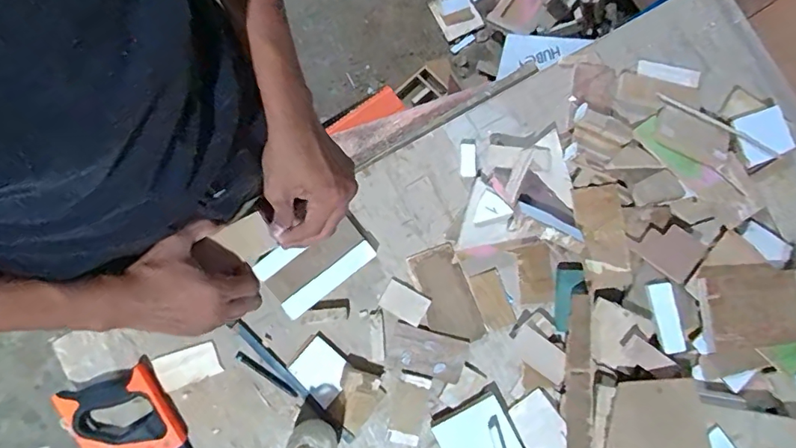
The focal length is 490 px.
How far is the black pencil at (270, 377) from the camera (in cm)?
67.5
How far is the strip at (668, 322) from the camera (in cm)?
67.2
